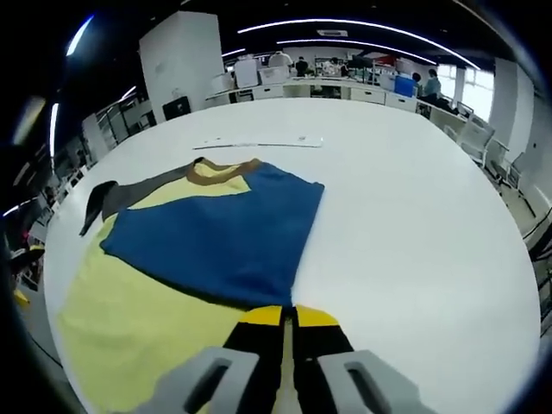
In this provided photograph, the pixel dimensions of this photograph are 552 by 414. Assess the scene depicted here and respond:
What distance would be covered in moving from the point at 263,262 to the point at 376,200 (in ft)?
0.481

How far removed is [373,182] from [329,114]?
14.62 inches

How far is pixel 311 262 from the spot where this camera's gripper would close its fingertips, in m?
0.031

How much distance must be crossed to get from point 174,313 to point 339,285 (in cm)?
13.8

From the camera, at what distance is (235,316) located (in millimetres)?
118

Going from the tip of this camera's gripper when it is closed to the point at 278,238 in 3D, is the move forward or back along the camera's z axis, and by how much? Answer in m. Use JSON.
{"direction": "forward", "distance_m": 0.034}

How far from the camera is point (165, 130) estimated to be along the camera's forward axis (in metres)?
0.679

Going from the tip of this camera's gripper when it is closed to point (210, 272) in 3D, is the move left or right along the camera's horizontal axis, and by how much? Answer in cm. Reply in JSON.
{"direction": "left", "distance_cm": 7.4}

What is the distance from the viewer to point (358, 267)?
0.458 feet

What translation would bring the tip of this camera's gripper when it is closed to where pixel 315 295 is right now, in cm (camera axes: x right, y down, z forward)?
(1.1, 0.0, 0.0)

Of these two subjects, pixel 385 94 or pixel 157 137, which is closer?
pixel 157 137

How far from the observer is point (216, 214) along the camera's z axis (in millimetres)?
186

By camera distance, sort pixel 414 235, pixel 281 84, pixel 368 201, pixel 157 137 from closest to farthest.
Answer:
pixel 414 235 < pixel 368 201 < pixel 157 137 < pixel 281 84

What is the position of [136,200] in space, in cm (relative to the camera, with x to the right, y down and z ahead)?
(-26.5, -3.8, 24.4)

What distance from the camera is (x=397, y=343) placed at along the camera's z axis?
0.297 ft

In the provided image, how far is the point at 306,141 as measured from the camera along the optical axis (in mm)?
320

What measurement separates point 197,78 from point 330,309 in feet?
10.244

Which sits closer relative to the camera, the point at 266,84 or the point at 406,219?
the point at 406,219

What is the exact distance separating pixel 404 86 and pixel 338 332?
8.200 feet

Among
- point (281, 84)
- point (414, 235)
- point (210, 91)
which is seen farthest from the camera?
point (210, 91)

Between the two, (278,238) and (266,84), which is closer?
(278,238)

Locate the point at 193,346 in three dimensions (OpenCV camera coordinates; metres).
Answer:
(-0.069, 0.094, 0.101)

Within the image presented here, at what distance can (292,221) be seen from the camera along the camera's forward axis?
175 millimetres

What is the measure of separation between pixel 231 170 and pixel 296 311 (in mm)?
221

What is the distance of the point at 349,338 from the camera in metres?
0.102

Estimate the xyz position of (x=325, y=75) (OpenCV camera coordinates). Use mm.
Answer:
(1169, -4235, 3904)

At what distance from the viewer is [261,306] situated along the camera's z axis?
0.384ft
